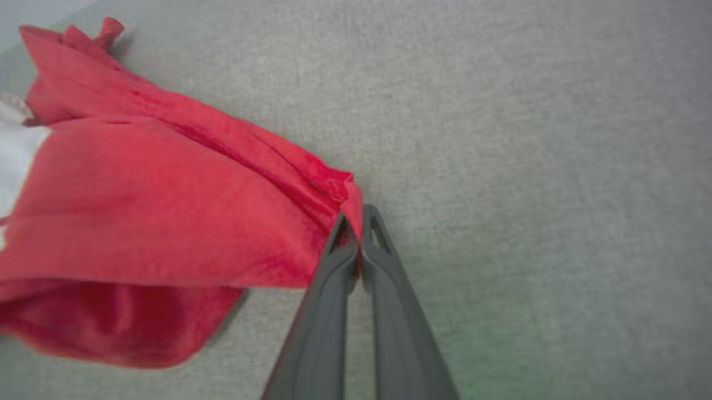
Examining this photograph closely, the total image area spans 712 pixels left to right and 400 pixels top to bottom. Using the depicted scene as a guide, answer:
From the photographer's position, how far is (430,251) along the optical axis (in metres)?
0.110

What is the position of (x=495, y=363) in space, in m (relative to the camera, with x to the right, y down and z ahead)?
(0.051, 0.060, 0.095)

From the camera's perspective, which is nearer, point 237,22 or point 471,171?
point 471,171

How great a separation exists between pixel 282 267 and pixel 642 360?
0.443 feet

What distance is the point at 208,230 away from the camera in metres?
0.120

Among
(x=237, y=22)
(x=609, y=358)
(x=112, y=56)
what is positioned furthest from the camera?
(x=112, y=56)

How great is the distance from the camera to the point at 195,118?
0.145 metres

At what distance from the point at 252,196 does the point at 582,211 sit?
136 millimetres

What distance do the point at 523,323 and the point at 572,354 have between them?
0.018 metres

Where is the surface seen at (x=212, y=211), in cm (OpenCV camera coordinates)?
(-6.4, 0.7, 12.3)

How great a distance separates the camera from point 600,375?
0.088m

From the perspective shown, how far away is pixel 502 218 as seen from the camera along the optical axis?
10.8 centimetres

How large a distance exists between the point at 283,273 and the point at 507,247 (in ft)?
0.298

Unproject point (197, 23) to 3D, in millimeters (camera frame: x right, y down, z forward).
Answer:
(-112, -124, 191)

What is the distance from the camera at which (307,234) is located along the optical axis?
116 mm

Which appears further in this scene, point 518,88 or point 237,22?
point 237,22

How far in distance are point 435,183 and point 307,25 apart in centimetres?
12.5

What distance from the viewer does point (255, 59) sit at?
16.2 cm

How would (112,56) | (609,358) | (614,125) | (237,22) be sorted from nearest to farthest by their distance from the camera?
(609,358), (614,125), (237,22), (112,56)

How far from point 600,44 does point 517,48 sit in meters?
0.039

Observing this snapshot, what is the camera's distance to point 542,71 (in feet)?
0.411

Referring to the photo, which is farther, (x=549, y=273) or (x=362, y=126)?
(x=362, y=126)

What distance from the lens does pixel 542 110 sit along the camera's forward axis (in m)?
0.119
